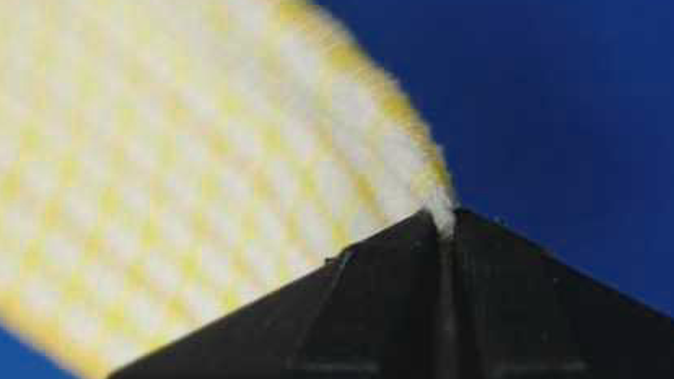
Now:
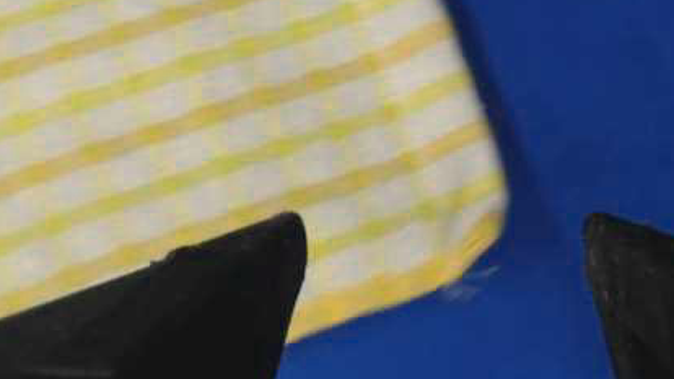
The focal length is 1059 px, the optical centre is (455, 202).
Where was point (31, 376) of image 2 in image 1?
on the gripper
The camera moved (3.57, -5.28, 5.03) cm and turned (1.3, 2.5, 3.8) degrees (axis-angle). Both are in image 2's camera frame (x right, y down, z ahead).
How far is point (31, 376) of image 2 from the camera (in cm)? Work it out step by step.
Match in image 1: it moves with the camera, so can't triangulate
Depth ≈ 8.7 cm
